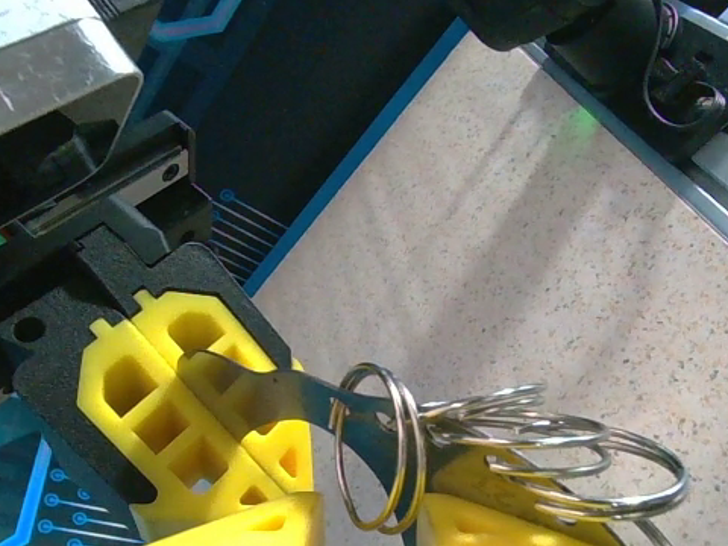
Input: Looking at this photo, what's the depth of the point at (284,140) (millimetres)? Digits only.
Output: 752
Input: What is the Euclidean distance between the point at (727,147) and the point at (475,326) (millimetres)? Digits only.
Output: 195
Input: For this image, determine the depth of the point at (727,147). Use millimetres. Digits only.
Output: 339
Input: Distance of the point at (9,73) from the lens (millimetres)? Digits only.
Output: 79
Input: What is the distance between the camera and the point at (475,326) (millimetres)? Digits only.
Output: 440
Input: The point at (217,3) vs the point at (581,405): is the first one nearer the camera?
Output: No.
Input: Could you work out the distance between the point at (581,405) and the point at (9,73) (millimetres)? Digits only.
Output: 331
